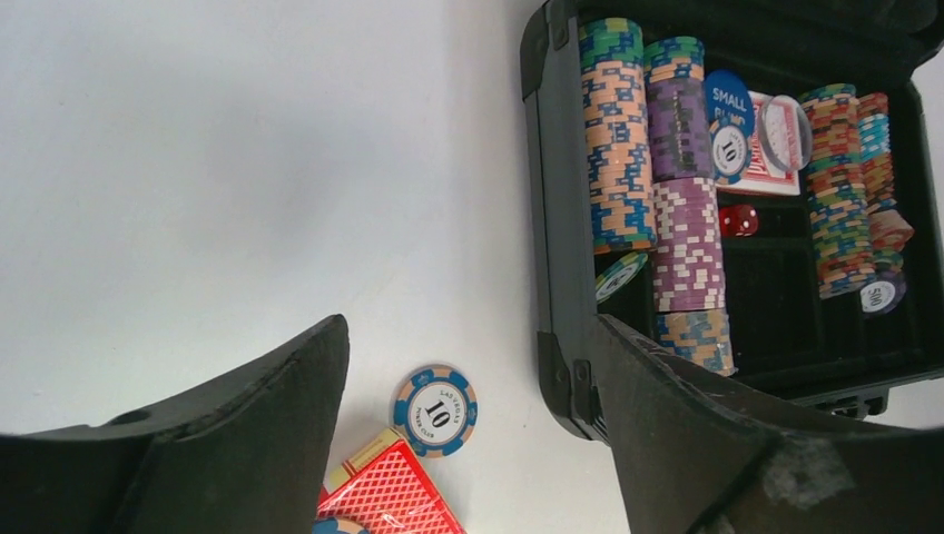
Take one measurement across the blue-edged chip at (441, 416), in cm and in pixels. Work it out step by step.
Physical size ≈ 4.1 cm
Edges: (410, 377), (463, 444)
Apparent size = √((463 - 410)² + (444 - 377)²) = 85 px
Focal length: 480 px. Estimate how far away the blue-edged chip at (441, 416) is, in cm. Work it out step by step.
Distance from the camera = focal length × physical size / apparent size = 480 × 4.1 / 85 = 23.2 cm
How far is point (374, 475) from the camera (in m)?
0.185
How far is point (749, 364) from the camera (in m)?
0.276
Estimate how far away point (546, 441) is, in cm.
24.3
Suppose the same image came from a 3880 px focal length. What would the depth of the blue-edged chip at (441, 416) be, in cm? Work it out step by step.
Distance from the camera = focal length × physical size / apparent size = 3880 × 4.1 / 85 = 187.2 cm
